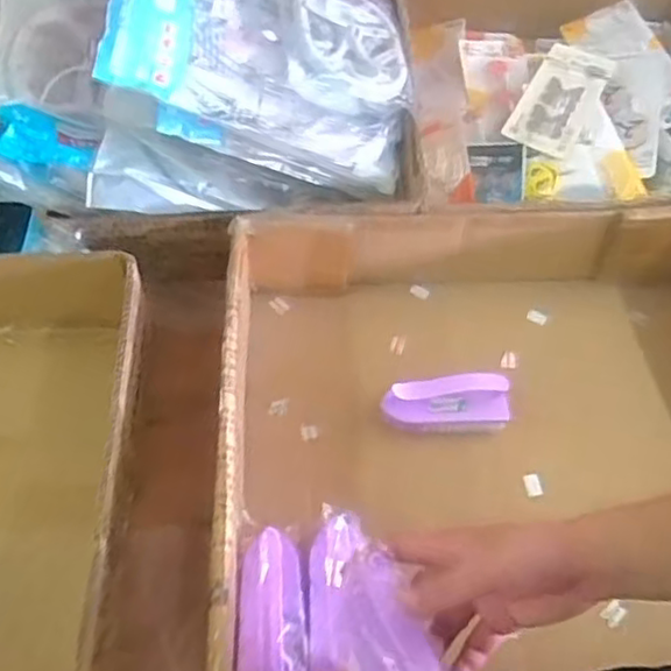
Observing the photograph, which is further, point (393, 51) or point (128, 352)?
point (393, 51)

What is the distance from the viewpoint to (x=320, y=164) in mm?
850

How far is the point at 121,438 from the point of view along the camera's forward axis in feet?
2.254

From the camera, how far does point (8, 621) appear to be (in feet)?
2.386

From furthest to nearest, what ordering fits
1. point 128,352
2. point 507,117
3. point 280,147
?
1. point 507,117
2. point 280,147
3. point 128,352

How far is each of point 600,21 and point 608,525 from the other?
88.1 cm

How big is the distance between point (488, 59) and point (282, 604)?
2.643 ft

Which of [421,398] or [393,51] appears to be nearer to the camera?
[421,398]

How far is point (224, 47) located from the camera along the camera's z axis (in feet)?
2.757

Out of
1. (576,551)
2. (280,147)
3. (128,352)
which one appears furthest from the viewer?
(280,147)

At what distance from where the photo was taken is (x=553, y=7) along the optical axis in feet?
3.773

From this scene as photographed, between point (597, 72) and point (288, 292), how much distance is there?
53.7 cm

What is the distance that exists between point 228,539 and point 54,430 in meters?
0.289

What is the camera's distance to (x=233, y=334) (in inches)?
29.31

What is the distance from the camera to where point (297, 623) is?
0.674 meters

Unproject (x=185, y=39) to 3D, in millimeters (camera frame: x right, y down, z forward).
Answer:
(-158, -314, 769)

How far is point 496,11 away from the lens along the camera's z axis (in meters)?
1.157

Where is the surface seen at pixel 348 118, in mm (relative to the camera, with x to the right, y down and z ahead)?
(16, -255, 849)

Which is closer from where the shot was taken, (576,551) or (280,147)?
(576,551)

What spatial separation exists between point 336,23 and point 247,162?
9.26 inches

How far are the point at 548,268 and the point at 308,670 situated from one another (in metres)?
0.539

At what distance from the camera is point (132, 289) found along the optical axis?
774mm

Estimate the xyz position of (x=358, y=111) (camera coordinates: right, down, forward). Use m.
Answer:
(0.027, -0.265, 0.852)
